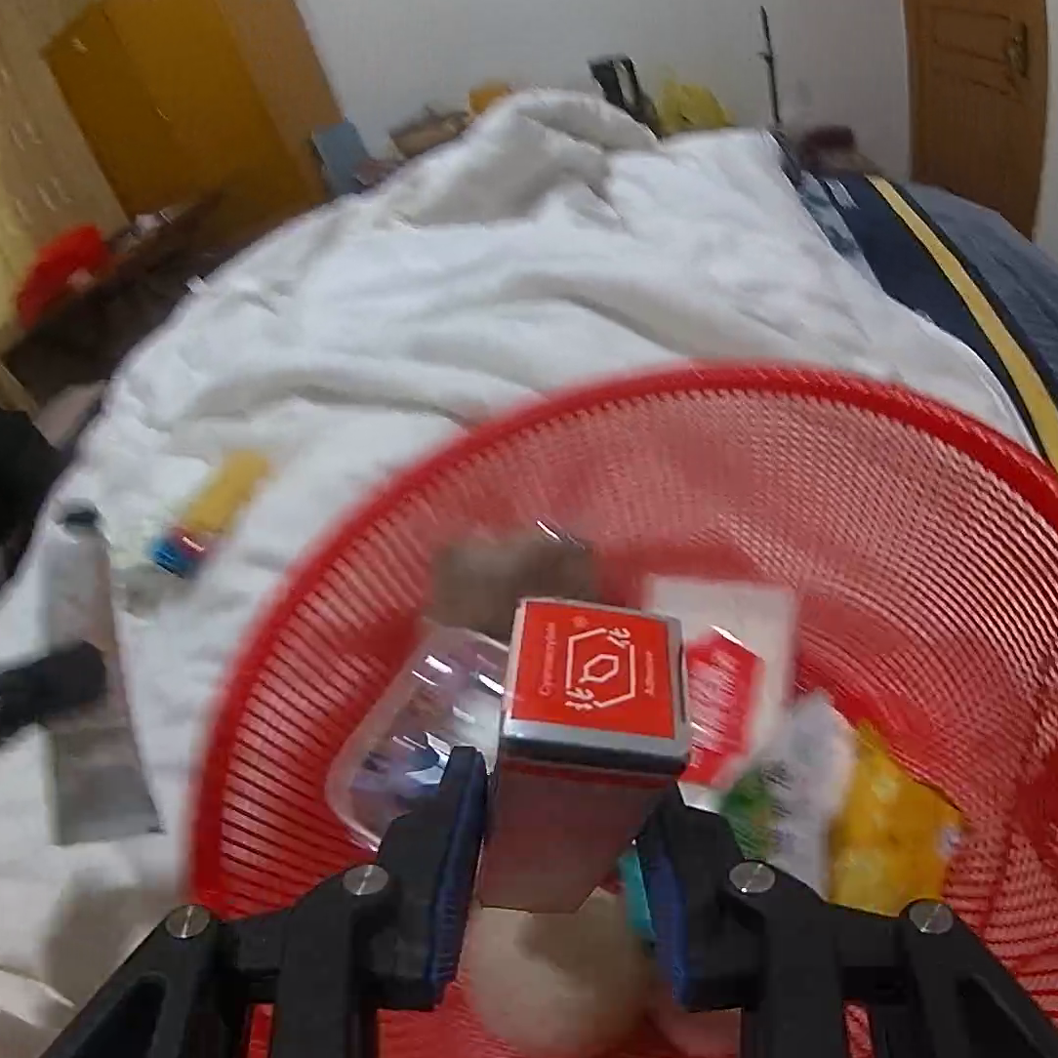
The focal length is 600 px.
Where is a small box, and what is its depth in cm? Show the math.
Pixel: (592, 737)
Edges: (499, 749), (679, 773)
Size in the image = √((679 − 499)² + (773 − 749)²) = 182 px
Physical size ≈ 2.6 cm
Depth = focal length × physical size ÷ size in the image = 600 × 2.6 ÷ 182 = 8.6 cm
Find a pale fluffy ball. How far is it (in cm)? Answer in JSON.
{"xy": [560, 989], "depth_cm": 15.6}
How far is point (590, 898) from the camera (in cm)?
18.3
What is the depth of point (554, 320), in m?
0.45
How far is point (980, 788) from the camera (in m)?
0.19
